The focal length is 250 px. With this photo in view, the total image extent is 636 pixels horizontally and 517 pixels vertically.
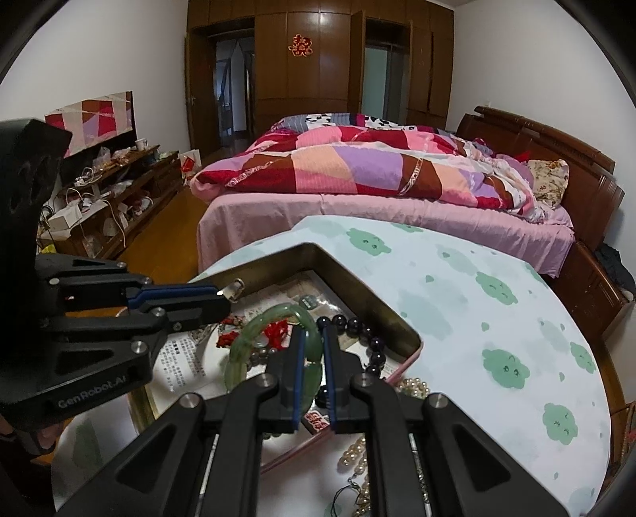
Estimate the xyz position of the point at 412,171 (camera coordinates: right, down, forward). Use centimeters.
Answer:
(38.2, -37.3, 80.1)

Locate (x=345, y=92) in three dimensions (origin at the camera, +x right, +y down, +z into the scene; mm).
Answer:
(450, -2275, 2475)

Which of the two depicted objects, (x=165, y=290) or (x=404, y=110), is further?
(x=404, y=110)

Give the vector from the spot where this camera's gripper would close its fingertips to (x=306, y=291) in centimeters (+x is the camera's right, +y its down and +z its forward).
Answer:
(-0.5, -1.6, 11.9)

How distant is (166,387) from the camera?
0.152 meters

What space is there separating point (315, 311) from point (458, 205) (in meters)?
0.892

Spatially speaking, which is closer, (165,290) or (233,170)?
(165,290)

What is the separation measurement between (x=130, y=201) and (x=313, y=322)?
1.932m

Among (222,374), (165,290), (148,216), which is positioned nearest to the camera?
(165,290)

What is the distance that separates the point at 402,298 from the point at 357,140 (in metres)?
0.939

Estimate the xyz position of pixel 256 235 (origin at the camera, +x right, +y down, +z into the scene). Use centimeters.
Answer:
(-18.7, -12.4, 82.4)

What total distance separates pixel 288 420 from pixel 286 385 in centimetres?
1.4

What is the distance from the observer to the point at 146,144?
1.417 meters

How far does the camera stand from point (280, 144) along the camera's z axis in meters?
1.059

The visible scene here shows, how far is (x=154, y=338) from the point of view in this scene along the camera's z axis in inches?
3.52

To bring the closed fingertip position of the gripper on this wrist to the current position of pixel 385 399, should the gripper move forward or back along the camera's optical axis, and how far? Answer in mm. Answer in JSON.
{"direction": "back", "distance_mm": 61}

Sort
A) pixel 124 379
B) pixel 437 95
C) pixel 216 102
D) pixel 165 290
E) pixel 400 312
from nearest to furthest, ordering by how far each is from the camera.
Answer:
pixel 124 379 → pixel 165 290 → pixel 400 312 → pixel 437 95 → pixel 216 102

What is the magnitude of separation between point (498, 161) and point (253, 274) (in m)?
1.555

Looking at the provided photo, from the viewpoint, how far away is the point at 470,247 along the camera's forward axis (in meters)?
0.318

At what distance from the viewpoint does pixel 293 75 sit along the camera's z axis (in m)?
2.300

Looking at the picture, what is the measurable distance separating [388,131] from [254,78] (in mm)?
2412

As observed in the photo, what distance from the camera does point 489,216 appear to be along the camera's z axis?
2.628 feet

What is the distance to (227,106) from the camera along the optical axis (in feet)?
11.570

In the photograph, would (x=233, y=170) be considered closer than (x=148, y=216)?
Yes

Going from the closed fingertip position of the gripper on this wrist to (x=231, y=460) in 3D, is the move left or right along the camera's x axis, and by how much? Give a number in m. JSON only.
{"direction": "left", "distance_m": 0.021}

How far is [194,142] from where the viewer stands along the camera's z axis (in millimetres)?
2745

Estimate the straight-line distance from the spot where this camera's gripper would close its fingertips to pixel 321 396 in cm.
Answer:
6.2
